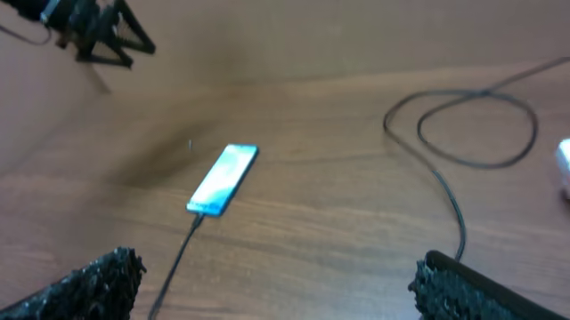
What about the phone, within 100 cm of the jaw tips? yes
